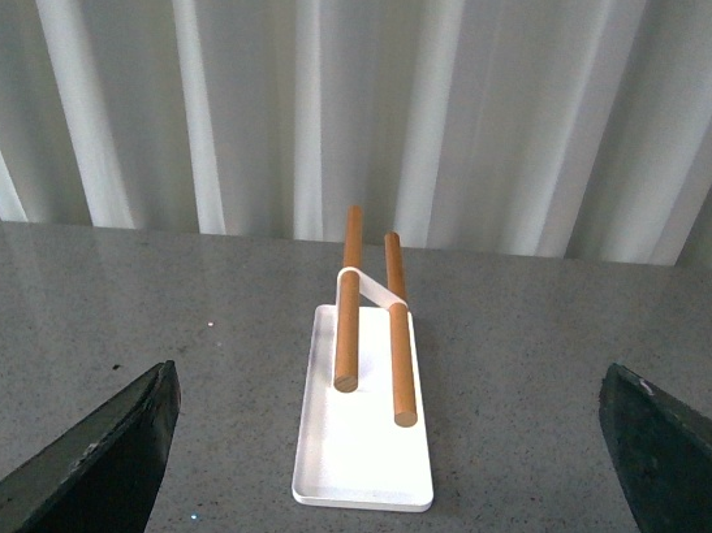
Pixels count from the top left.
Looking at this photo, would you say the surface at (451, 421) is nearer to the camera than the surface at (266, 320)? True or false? true
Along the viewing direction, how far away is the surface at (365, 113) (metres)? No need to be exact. 0.66
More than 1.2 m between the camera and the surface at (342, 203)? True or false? false
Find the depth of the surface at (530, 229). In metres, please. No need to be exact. 0.74
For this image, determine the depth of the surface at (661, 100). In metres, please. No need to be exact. 0.65
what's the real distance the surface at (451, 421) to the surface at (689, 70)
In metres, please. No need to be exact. 0.50
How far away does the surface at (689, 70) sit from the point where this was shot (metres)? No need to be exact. 0.62
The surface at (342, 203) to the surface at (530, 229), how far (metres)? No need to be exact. 0.27
